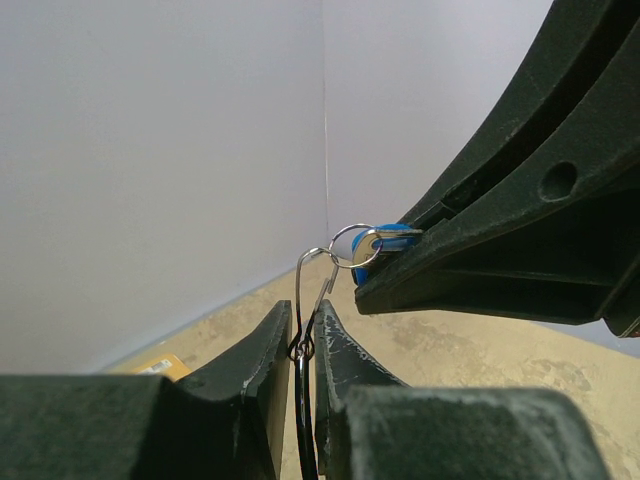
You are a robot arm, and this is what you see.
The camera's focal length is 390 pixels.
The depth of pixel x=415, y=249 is 12 cm.
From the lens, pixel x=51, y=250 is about 50 cm away.
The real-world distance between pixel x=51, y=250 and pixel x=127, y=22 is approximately 31 cm.
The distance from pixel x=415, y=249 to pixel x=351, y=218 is 76 cm.
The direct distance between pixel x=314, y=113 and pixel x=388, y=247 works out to 73 cm.
